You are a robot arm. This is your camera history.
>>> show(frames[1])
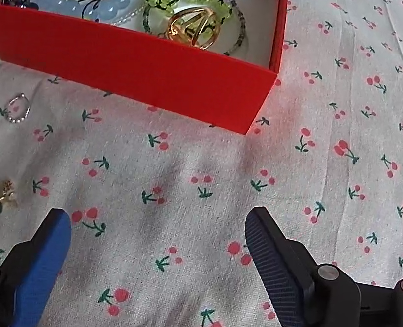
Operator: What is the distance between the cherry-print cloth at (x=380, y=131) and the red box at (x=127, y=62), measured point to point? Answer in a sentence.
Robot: The distance separating the cherry-print cloth at (x=380, y=131) and the red box at (x=127, y=62) is roughly 6.6 in.
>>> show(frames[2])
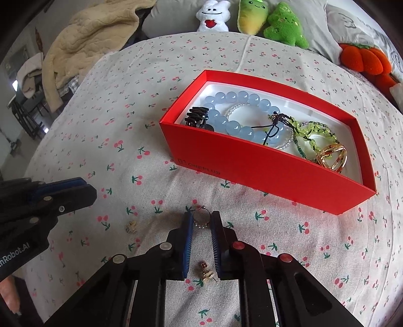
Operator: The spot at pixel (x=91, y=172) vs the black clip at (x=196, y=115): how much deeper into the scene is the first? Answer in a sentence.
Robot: Relative to the black clip at (x=196, y=115), the spot at pixel (x=91, y=172) is further back by 1.6 in.
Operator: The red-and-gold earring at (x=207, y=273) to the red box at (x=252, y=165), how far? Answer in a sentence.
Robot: A straight line from the red-and-gold earring at (x=207, y=273) to the red box at (x=252, y=165) would be 3.3 in long.
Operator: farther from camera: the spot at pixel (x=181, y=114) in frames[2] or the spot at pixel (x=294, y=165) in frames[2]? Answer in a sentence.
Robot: Between the spot at pixel (x=181, y=114) in frames[2] and the spot at pixel (x=294, y=165) in frames[2], the greater distance from the camera belongs to the spot at pixel (x=181, y=114) in frames[2].
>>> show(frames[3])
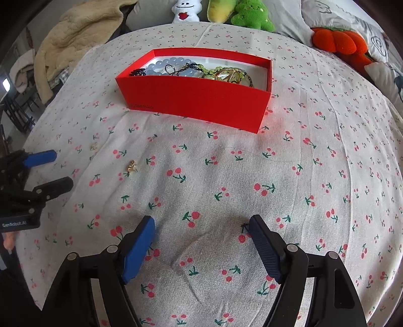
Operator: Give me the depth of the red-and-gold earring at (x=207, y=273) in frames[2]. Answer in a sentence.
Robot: The camera sees the red-and-gold earring at (x=207, y=273) in frames[2] at a depth of 3.9 in.
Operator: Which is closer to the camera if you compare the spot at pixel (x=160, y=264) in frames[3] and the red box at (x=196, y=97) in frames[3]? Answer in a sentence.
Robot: Of the spot at pixel (x=160, y=264) in frames[3] and the red box at (x=196, y=97) in frames[3], the camera is closer to the spot at pixel (x=160, y=264) in frames[3].
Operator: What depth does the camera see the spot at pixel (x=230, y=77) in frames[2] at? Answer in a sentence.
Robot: The camera sees the spot at pixel (x=230, y=77) in frames[2] at a depth of 5.3 in.
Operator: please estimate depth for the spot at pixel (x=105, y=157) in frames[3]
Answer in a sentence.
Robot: The depth at the spot at pixel (x=105, y=157) in frames[3] is 5.9 in.
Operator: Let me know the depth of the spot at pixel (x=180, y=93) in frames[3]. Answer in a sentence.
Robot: The distance from the camera to the spot at pixel (x=180, y=93) in frames[3] comes out to 5.5 in.
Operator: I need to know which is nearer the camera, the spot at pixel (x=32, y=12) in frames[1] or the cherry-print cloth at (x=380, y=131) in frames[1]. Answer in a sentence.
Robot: Of the spot at pixel (x=32, y=12) in frames[1] and the cherry-print cloth at (x=380, y=131) in frames[1], nearest the camera position is the spot at pixel (x=32, y=12) in frames[1].
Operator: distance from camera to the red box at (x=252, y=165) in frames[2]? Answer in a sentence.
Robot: Seen from the camera, the red box at (x=252, y=165) in frames[2] lies at a depth of 4.0 in.
